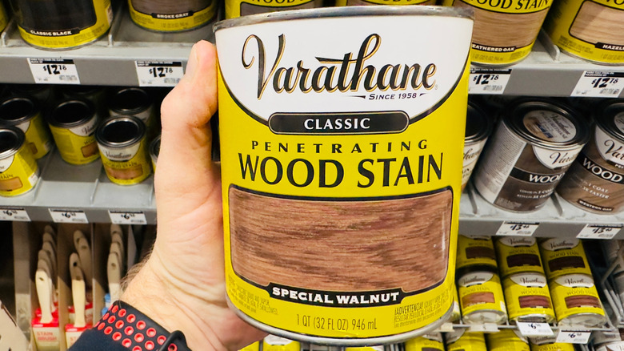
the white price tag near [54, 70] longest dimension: 53 mm
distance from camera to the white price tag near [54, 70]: 717 mm
